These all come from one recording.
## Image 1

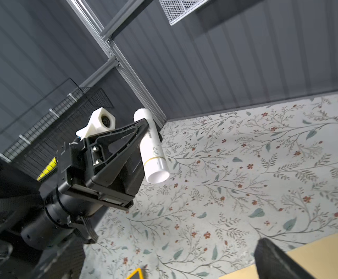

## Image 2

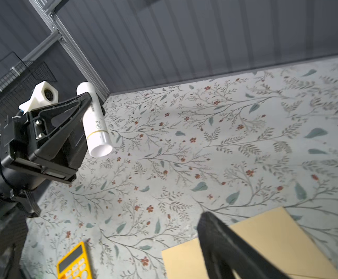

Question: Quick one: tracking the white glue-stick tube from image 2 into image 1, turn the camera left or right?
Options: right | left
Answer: right

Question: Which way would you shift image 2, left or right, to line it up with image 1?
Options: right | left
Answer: right

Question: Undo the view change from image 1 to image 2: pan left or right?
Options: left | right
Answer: left

